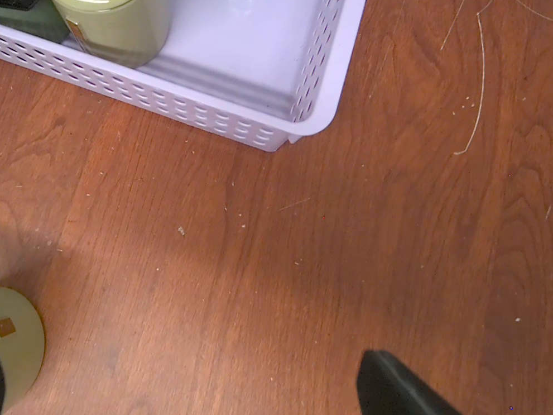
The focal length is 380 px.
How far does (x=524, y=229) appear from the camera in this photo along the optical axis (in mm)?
324

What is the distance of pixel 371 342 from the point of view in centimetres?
29.3

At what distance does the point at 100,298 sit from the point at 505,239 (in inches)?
11.55

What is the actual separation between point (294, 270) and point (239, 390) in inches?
3.34

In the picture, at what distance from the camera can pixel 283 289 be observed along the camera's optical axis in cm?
28.5

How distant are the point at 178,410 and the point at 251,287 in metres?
0.091

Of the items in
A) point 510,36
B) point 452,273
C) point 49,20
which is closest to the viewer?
point 49,20

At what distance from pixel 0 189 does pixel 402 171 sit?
305mm

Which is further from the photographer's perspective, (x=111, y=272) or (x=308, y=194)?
(x=308, y=194)

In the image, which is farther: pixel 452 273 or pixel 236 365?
pixel 452 273

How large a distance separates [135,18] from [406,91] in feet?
0.702

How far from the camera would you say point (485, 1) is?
0.342 m

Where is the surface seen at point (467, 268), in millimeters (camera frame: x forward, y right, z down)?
(312, 127, 37)

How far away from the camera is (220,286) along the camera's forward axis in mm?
276

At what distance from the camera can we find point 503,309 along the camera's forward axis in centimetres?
31.4

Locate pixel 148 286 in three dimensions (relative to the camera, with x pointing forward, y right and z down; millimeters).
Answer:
(265, -93, 53)

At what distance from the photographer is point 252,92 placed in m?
0.293

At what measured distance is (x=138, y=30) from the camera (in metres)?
0.231

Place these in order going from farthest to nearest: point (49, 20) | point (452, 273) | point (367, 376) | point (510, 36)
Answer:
1. point (510, 36)
2. point (452, 273)
3. point (49, 20)
4. point (367, 376)

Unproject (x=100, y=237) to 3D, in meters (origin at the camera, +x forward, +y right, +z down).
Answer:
(0.261, -0.131, 0.021)

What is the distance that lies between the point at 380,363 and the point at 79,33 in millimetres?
240

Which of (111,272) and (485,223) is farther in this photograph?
(485,223)

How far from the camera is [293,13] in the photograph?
30.7 cm
